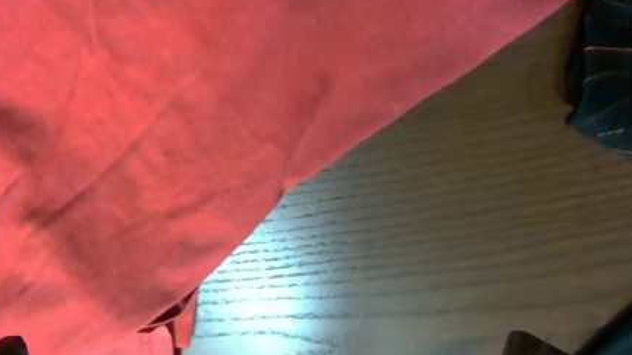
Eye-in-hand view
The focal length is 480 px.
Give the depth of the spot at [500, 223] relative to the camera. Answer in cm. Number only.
22.6
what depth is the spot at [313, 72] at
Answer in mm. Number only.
197
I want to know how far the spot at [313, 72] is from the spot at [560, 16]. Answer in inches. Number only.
3.9
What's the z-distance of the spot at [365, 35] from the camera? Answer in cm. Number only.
19.1
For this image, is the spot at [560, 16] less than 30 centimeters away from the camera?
Yes
